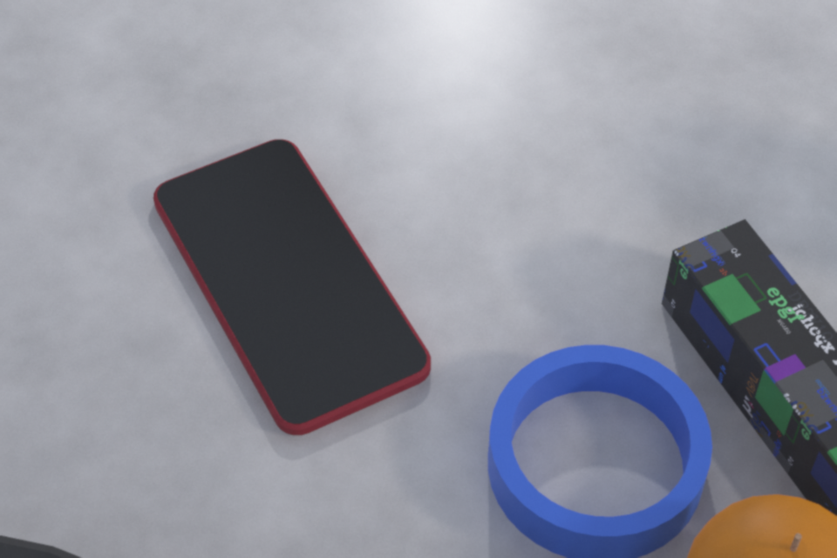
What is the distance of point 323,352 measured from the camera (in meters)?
0.754

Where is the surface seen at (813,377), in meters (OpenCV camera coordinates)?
(0.166, 0.042, 0.706)

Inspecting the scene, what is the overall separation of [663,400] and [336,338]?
14.9 cm

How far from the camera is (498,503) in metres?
0.718

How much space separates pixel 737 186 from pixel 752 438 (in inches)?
5.65

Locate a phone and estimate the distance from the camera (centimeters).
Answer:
(291, 287), 77.5 centimeters

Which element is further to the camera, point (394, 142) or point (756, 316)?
point (394, 142)

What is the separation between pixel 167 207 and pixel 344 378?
0.428 feet

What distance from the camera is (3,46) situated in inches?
34.46

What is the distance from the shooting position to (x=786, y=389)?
0.703 metres

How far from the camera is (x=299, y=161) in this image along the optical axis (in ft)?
2.689

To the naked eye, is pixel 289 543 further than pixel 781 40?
No

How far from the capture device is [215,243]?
79.0 centimetres

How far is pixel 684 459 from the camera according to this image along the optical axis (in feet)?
2.374

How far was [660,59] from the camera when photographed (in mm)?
873

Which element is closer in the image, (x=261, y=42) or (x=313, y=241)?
(x=313, y=241)

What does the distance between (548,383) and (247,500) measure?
141 mm

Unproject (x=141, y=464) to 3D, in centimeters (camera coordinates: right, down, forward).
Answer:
(-12.0, 8.0, 72.9)
